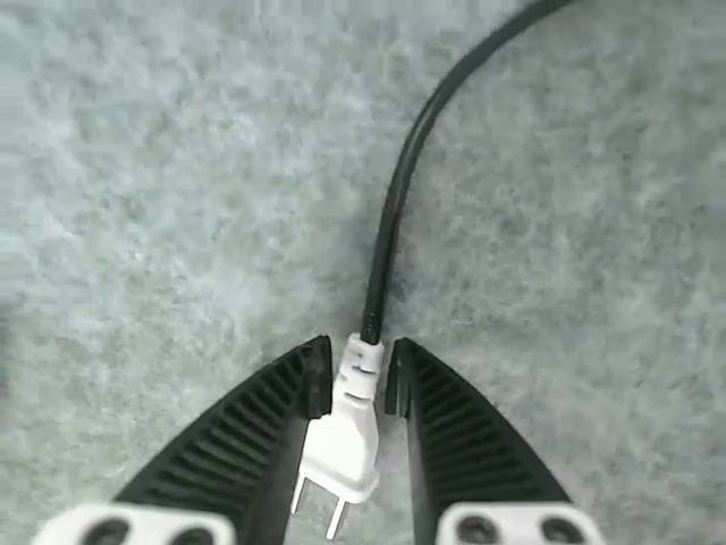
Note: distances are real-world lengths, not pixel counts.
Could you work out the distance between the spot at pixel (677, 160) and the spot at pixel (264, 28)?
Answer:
92 millimeters
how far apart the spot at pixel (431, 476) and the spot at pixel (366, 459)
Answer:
Just about 48 millimeters.
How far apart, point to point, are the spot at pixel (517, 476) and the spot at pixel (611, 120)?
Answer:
Roughly 75 millimeters.
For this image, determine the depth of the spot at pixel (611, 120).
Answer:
Approximately 109 millimeters.
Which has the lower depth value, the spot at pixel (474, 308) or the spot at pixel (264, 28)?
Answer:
The spot at pixel (264, 28), by the look of it.
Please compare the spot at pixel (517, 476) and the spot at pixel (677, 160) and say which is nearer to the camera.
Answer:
Looks like the spot at pixel (517, 476).
